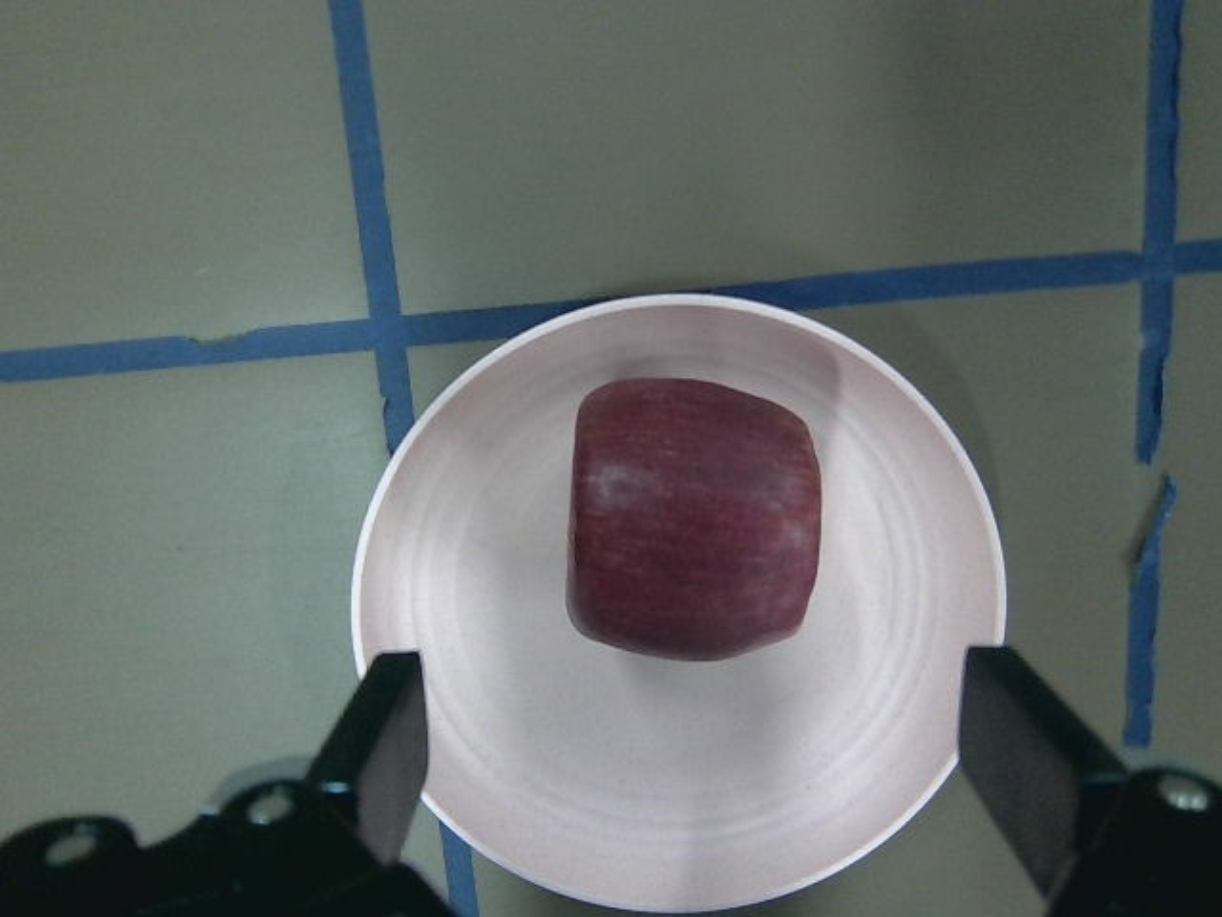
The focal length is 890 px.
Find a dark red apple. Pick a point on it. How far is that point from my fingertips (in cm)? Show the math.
Where the fingertips would meet: at (690, 672), depth ≈ 15.9 cm
Dark red apple: at (697, 495), depth ≈ 21.0 cm
Forward = object depth - fingertip depth = 21.0 - 15.9 = 5.1 cm
Right of the fingertips ≈ 0.5 cm
Down from the fingertips ≈ -2.9 cm
Distance = sqrt(forward^2 + right^2 + down^2) = sqrt(5.1^2 + 0.5^2 + (-2.9)^2) = 5.9 cm
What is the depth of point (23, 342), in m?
0.28
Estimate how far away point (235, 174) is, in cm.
26.9
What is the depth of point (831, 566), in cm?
29.2
